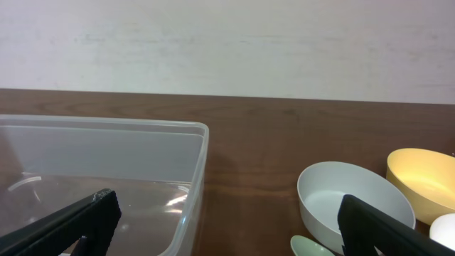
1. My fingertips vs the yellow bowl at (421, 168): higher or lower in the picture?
lower
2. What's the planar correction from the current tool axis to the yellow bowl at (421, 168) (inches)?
right by 11.3; down by 4.9
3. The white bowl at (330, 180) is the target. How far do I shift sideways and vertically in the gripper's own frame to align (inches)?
right by 5.6; down by 5.0
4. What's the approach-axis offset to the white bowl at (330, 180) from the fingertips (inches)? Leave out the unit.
7.3
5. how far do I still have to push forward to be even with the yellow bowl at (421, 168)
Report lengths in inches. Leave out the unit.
8.3
